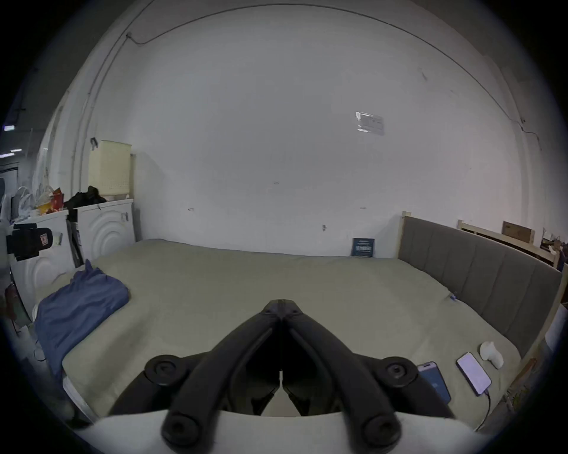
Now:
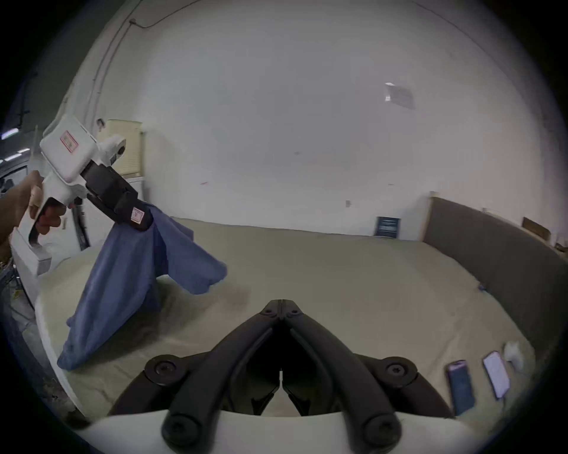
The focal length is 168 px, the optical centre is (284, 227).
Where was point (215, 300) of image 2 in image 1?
[205, 315]
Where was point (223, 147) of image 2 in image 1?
[209, 175]
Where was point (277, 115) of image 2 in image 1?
[259, 146]
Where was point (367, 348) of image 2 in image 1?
hidden
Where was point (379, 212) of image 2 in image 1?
[354, 234]
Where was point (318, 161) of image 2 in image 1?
[296, 189]
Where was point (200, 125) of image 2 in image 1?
[188, 152]
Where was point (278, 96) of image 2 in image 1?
[260, 127]
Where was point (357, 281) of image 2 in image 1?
[328, 297]
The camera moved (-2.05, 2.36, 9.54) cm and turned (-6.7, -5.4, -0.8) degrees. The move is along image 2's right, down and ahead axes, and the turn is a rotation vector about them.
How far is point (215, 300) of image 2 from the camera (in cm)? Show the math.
Same point in image 1: (205, 315)
Lens distortion: too large to triangulate
Depth ≈ 40.8 cm
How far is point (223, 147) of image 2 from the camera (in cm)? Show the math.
Same point in image 1: (209, 175)
Lens distortion: too large to triangulate
Depth ≈ 99.0 cm
